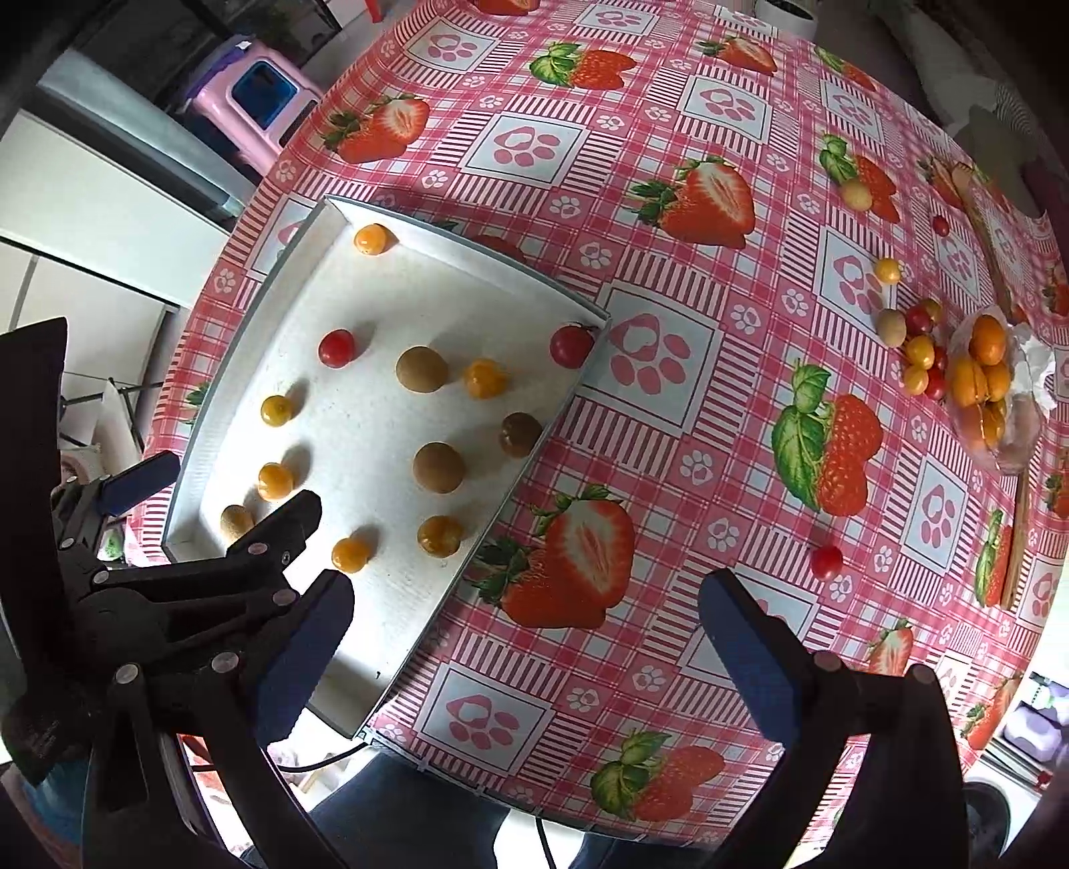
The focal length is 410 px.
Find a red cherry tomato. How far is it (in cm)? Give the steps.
Position in the image: (573, 342)
Edges: (552, 335), (588, 355)
Span in the image = √((588 - 552)² + (355 - 335)²) = 41 px
True span ≈ 2.1 cm
Distance = focal length · true span / span in the image = 410 · 2.1 / 41 = 21.0 cm
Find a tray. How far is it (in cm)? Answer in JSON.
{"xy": [439, 291], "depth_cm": 22.9}
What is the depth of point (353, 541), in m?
0.222
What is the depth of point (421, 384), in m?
0.208
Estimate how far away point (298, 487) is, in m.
0.235
